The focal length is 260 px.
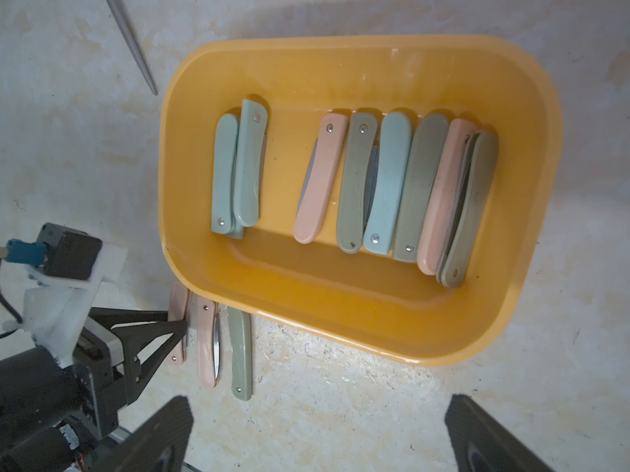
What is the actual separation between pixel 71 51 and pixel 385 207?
409mm

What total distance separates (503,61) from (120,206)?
0.39 metres

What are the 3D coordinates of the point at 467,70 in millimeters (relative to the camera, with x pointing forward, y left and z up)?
(142, -81, 82)

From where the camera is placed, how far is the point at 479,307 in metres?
0.16

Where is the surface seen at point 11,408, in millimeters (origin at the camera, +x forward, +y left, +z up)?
(169, 192, -102)

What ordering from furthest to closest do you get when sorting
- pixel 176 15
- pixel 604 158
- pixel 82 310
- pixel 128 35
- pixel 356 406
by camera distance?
pixel 128 35, pixel 176 15, pixel 356 406, pixel 82 310, pixel 604 158

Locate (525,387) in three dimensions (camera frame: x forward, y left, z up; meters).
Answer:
(0.189, -0.157, -0.105)

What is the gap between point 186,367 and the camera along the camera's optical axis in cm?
31.2

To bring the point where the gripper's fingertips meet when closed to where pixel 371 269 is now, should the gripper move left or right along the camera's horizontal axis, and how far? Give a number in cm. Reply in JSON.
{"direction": "right", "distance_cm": 4.4}

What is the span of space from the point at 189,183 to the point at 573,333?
11.96 inches

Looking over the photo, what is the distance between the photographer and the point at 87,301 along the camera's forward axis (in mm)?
194

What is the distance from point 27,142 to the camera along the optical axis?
38.3 centimetres

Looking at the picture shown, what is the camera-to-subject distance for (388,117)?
19.2 cm

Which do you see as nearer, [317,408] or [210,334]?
[317,408]

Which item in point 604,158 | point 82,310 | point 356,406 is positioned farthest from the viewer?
point 356,406

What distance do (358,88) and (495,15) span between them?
0.321 ft

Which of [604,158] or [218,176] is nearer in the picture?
[604,158]

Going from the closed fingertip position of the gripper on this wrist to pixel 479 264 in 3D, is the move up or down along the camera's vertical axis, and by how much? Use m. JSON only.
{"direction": "up", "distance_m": 0.036}

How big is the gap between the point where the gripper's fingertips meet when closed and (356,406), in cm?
17.8

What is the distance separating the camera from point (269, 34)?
0.24 m

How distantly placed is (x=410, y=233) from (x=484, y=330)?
7.7 centimetres

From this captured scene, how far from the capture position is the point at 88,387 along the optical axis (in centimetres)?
19.2

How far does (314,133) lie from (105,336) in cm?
22.5

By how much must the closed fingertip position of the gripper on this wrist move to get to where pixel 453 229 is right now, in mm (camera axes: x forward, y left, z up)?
(89, -93, 58)

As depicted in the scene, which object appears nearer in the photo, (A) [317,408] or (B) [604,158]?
(B) [604,158]

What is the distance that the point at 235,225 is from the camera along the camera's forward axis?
0.813ft

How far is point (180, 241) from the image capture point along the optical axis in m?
0.22
